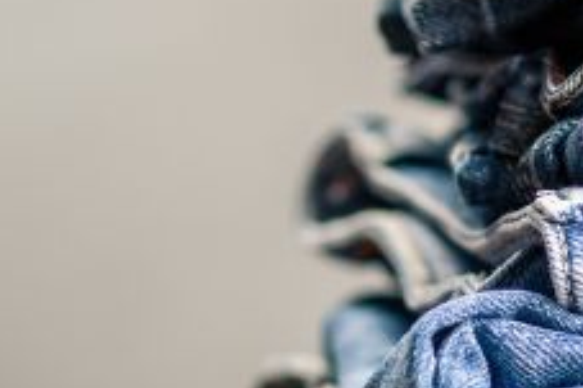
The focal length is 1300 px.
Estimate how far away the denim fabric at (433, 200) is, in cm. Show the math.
Edges: (309, 175), (532, 232)
Physical size: about 9.9 cm
Size in pixels = sqrt((532 - 309)^2 + (232 - 175)^2) = 230 px
Depth = focal length * physical size / size in pixels = 1300 * 9.9 / 230 = 56.0 cm
